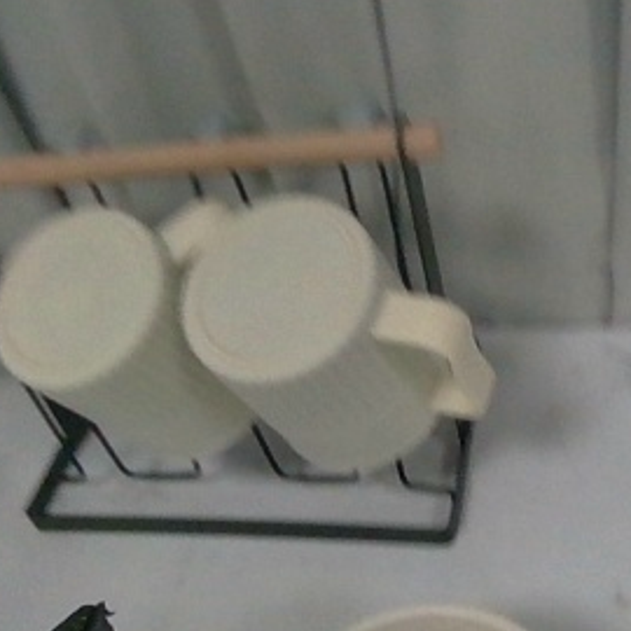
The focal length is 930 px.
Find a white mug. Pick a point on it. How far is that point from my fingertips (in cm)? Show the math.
Where the fingertips would meet: at (450, 610), depth ≈ 10.0 cm
White mug: at (300, 319), depth ≈ 32.6 cm
Ahead = object depth - fingertip depth = 32.6 - 10.0 = 22.6 cm
Right of the fingertips ≈ -3.5 cm
Down from the fingertips ≈ -5.1 cm
Distance = sqrt(ahead^2 + right^2 + down^2) = sqrt(22.6^2 + (-3.5)^2 + (-5.1)^2) = 23.4 cm
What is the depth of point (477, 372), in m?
0.370
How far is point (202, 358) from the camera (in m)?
0.331
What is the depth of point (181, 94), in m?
0.434
